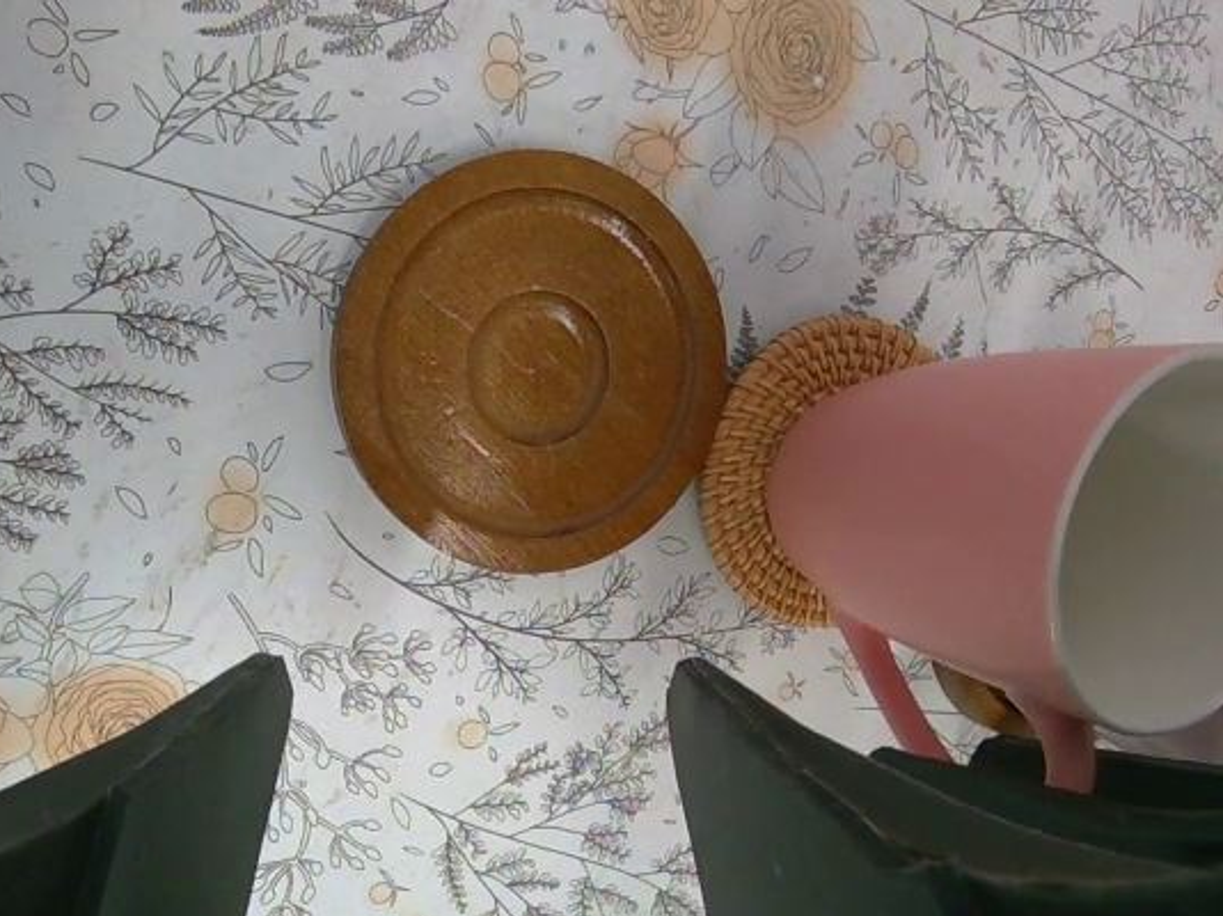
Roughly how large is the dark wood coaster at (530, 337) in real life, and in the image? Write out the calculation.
True size ≈ 10.7 cm
Opposite edges: (530, 152), (530, 571)
Apparent size = 571 - 152 = 419 px
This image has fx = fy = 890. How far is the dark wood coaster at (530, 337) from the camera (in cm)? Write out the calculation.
Distance from the camera = focal length × true size / apparent size = 890 × 10.7 / 419 = 22.7 cm
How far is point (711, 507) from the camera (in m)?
0.263
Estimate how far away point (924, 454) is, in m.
0.201
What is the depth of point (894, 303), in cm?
27.6
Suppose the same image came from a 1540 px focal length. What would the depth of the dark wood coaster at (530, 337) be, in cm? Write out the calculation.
Distance from the camera = focal length × true size / apparent size = 1540 × 10.7 / 419 = 39.3 cm
